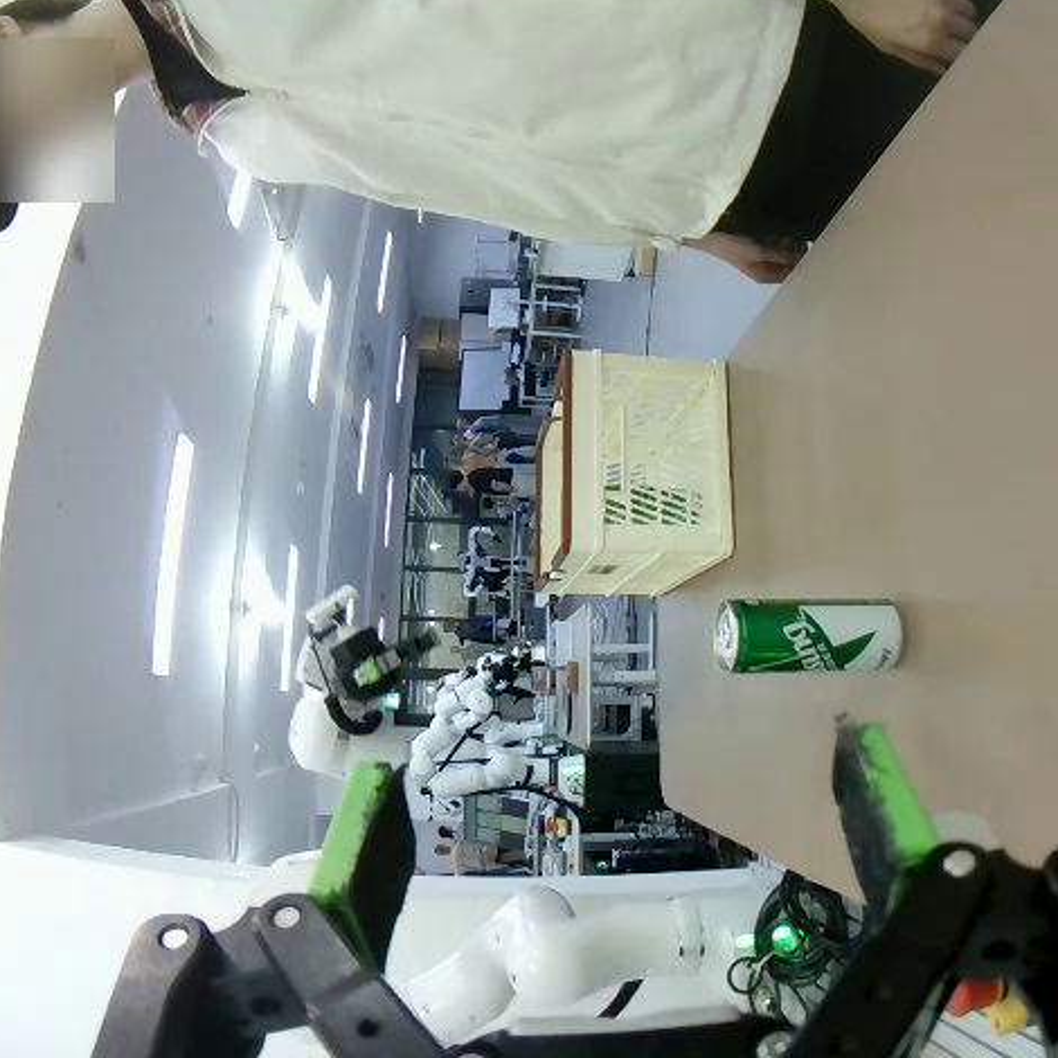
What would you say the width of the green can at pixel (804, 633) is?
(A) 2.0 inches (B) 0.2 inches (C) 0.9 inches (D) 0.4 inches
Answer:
(A)
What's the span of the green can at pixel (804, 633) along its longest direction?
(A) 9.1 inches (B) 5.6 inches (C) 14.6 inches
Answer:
(B)
